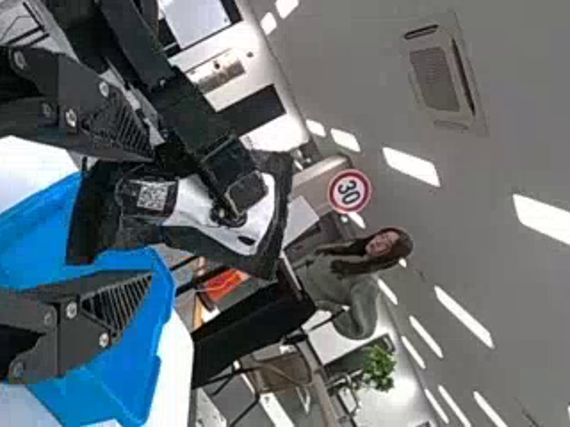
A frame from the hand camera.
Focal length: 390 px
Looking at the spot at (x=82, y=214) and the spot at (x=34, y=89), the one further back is the spot at (x=82, y=214).
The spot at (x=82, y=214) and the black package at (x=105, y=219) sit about 1.4 centimeters from each other.
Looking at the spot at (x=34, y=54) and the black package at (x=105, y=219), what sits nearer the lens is the spot at (x=34, y=54).
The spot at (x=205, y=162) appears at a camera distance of 20.5 centimeters.
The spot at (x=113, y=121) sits 15.2 centimeters from the camera.
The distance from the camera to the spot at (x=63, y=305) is 12.3 centimeters.
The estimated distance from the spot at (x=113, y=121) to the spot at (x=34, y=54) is 3.9 centimeters.
